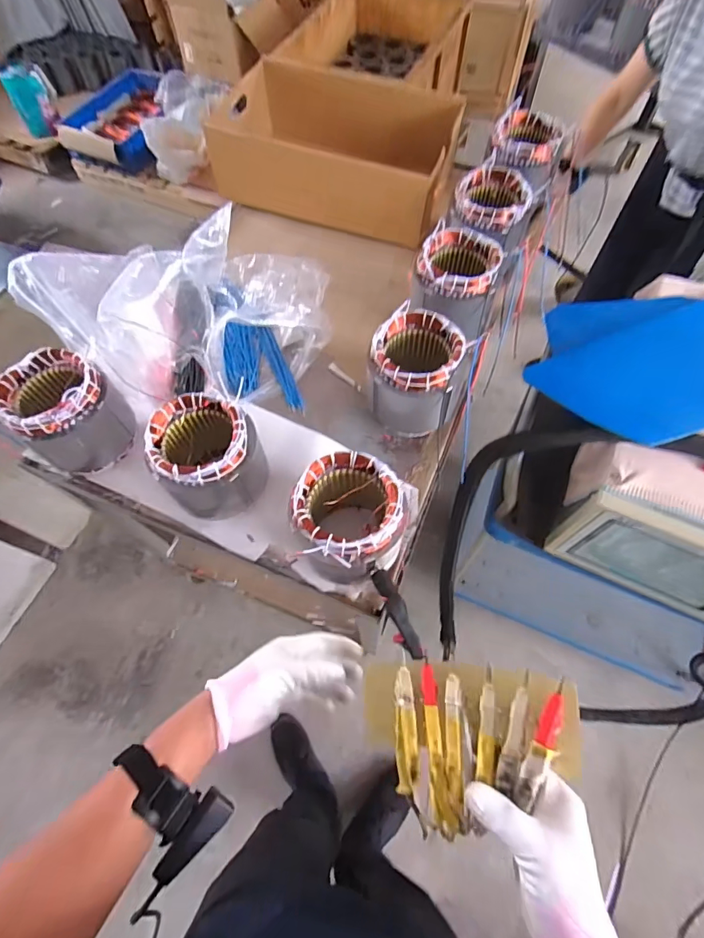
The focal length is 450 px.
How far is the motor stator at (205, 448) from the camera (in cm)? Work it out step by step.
Opposite edges: (205, 393), (205, 519)
Real size ≈ 18.8 cm
Apparent size = 519 − 393 = 126 px
Distance from the camera = focal length × real size / apparent size = 450 × 18.8 / 126 = 67.1 cm
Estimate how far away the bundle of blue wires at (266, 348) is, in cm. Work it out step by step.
Opposite edges: (227, 323), (301, 411)
Real size ≈ 22.1 cm
Apparent size = √((301 − 227)² + (411 − 323)²) = 115 px
Distance from the camera = focal length × real size / apparent size = 450 × 22.1 / 115 = 86.5 cm
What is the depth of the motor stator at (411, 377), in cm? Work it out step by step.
Opposite edges: (408, 300), (408, 438)
Real size ≈ 23.0 cm
Apparent size = 438 − 300 = 138 px
Distance from the camera = focal length × real size / apparent size = 450 × 23.0 / 138 = 75.0 cm
